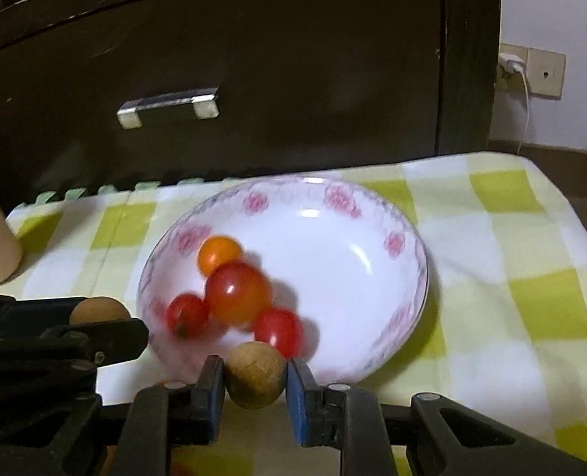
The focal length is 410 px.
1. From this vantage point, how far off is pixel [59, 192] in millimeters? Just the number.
412
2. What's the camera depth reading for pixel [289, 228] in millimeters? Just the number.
312
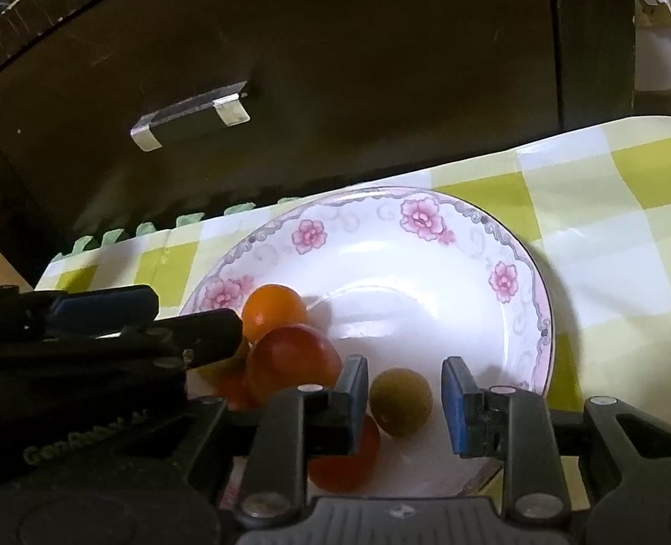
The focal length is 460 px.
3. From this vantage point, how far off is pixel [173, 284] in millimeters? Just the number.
312
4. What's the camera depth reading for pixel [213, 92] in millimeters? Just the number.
273
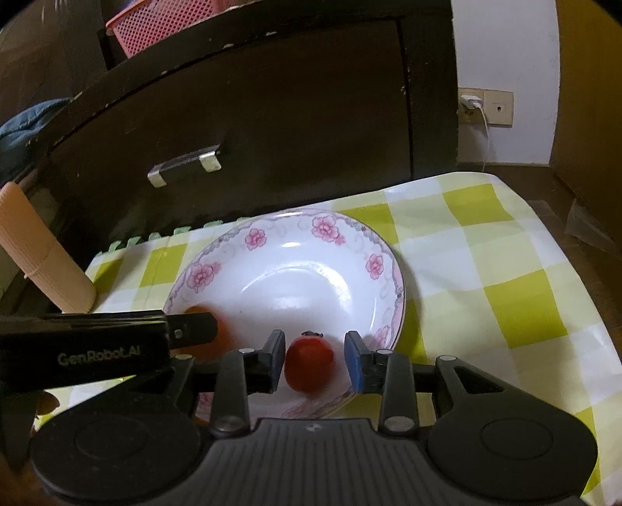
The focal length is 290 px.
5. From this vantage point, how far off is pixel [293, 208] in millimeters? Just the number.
311
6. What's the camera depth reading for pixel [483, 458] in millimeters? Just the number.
41
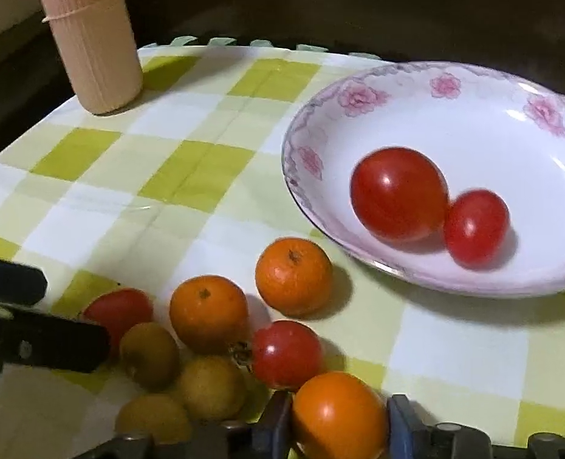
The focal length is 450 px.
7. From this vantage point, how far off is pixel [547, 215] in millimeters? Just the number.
207
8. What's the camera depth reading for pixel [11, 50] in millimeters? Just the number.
354
